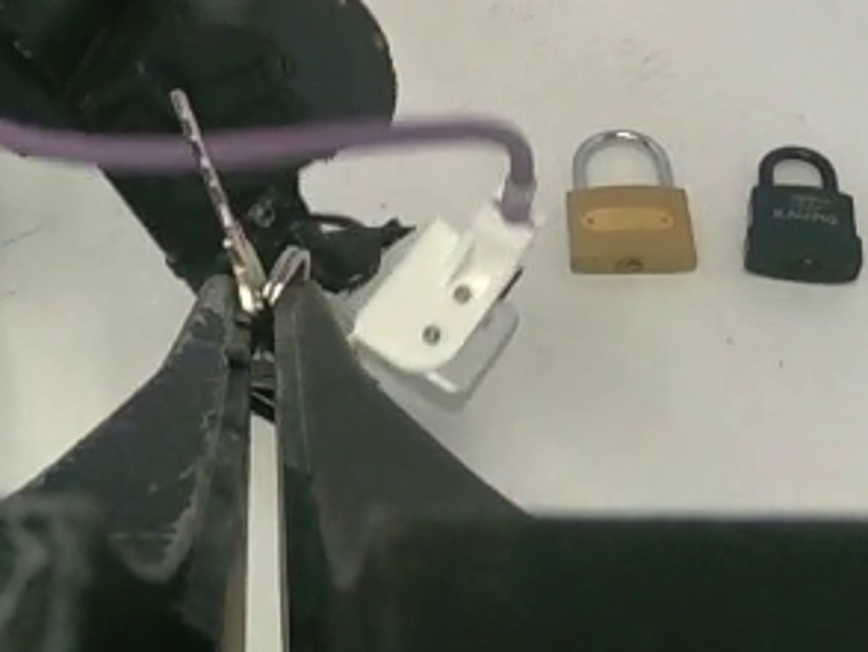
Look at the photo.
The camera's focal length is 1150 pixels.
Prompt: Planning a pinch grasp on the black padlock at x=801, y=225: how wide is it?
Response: 5.2 centimetres

